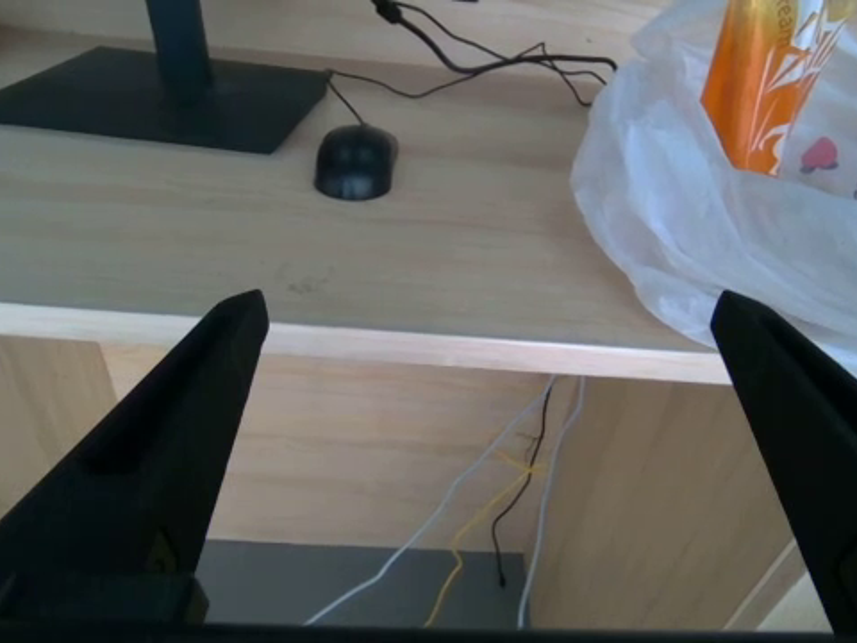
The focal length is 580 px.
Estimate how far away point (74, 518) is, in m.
0.07
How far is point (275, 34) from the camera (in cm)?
61.8
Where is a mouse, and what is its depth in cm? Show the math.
Pixel: (357, 161)
Edges: (316, 159), (393, 166)
Size in the image = √((393 − 316)² + (166 − 159)²) = 77 px
Actual size ≈ 4.9 cm
Depth = focal length × actual size ÷ size in the image = 580 × 4.9 ÷ 77 = 36.9 cm
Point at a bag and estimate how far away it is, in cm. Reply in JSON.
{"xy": [827, 233], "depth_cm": 21.3}
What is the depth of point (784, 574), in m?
0.41
